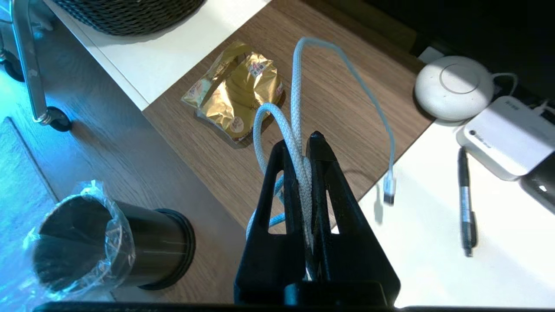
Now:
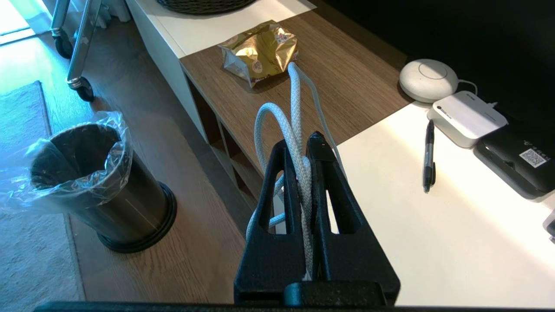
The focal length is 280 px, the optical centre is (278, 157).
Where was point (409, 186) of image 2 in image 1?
[444, 247]
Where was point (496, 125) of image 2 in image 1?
[549, 147]
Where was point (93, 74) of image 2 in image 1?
[60, 93]
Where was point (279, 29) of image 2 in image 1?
[251, 57]
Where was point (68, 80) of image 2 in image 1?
[36, 119]
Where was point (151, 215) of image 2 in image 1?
[171, 256]
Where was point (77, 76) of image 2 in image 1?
[43, 110]
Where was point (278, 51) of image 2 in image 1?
[256, 89]
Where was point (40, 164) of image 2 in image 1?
[41, 256]
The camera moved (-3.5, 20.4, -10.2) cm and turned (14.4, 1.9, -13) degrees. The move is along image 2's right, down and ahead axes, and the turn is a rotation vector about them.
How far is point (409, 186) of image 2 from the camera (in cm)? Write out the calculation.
Same point in image 1: (444, 247)
Lens distortion: small
With the camera's turn undone = (444, 247) rotated by (-14.4, -1.9, 13) degrees = (418, 371)
Disparity in y = 371 - 186 = 185 px
Pixels from centre = 371 - 157 = 214 px
Depth = (focal length * move down - pixels from centre * move ahead) / disparity = (280 * 20.4 - 214 * (-10.2)) / 185 = (5712 - (-2182.8)) / 185 = 7894.8 / 185 = 42.7 cm
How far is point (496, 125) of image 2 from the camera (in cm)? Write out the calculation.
Same point in image 1: (549, 147)
Lens distortion: too large to triangulate
Depth by eye: about 44.8 cm
